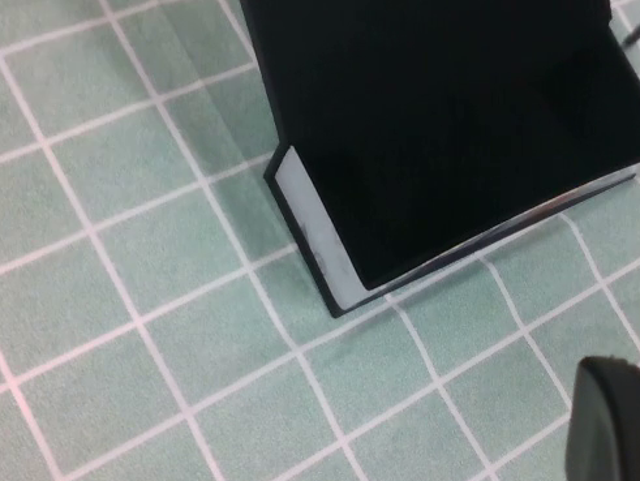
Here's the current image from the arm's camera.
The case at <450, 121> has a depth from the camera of 30.4 cm.
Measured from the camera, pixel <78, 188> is 31.0 cm away.
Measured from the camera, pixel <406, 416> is 31.3 cm away.
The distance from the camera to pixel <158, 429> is 29.1 cm.
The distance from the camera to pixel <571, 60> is 32.6 cm.
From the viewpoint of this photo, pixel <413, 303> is 32.7 cm away.
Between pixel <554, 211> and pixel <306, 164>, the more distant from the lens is pixel <554, 211>.
